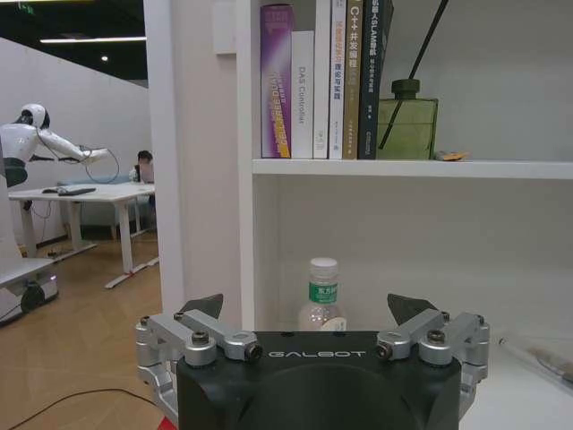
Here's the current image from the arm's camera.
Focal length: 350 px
Can you tell how far the spot at (535, 73) is from the camera (m)? Answer in JSON.
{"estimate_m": 0.60}

Can you tell how far the spot at (310, 305) is from the camera (m)? Answer in JSON.
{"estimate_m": 0.50}

Can you tell how far the spot at (87, 377) is from the camera (m)? Answer in JSON.
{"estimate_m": 1.74}

Can you tell how far the spot at (123, 234) is from the camera (m)? Answer in JSON.
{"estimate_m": 2.93}

Can you tell how far the spot at (312, 250) is from the camera (m)? Answer in JSON.
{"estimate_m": 0.71}

Can you tell how far the spot at (147, 211) is from the camera (m)? Answer in JSON.
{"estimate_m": 4.82}

I want to know how far the spot at (89, 132) is from the camera. I need it in m. Answer in JSON.
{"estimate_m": 4.37}

Estimate the distance that separates the spot at (535, 73) and the spot at (147, 211). I need it in m. Answer in JSON.
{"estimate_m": 4.83}

